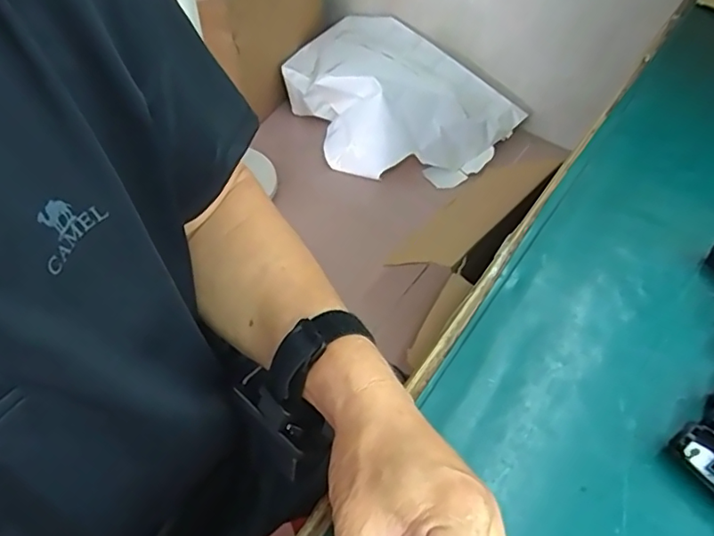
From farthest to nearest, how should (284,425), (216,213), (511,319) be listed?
(511,319) > (216,213) > (284,425)

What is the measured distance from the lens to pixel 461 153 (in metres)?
1.583

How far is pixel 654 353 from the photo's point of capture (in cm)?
39.7

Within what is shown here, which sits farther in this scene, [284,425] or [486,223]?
[486,223]

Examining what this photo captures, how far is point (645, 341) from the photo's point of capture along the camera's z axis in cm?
40.4

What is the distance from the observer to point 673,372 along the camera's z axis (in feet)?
1.278

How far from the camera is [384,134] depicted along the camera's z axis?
1545mm

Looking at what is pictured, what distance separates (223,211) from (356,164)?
1.242 metres

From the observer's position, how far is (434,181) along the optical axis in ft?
5.160

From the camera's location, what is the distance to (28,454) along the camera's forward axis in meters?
0.242

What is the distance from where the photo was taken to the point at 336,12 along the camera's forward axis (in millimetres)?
1695

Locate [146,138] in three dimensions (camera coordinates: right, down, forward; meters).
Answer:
(-0.101, -0.062, 0.262)

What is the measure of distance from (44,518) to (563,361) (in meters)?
0.331

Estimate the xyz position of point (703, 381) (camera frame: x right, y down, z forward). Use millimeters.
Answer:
(235, 78, 387)

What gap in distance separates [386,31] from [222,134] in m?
1.471

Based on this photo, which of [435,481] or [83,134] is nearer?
[83,134]

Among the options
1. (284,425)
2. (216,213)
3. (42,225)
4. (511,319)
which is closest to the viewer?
(42,225)

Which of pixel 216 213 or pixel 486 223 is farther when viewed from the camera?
pixel 486 223

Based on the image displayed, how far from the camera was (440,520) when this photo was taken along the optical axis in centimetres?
24.7

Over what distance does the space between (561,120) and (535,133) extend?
101mm

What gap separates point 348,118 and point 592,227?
46.02 inches

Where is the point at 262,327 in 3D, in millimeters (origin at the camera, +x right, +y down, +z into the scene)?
(-61, 38, 351)

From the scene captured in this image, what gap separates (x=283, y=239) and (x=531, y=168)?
4.274 feet
